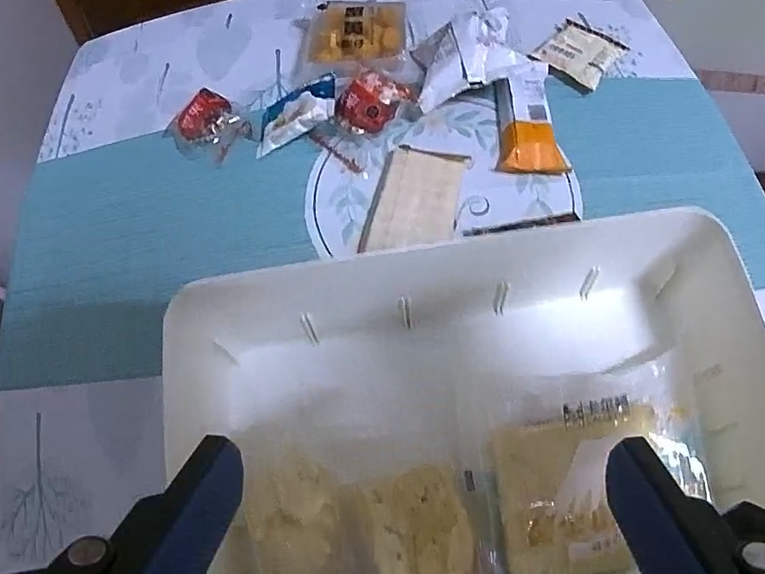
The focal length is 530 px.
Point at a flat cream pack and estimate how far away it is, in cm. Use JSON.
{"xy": [418, 198], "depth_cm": 37.2}
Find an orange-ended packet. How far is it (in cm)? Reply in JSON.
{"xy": [531, 133], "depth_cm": 39.1}
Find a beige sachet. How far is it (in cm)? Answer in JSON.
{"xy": [583, 50], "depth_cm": 44.1}
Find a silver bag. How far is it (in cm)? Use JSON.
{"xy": [470, 50], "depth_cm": 37.9}
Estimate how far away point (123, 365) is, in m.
0.336
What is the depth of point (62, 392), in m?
0.327
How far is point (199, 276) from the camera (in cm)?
36.5
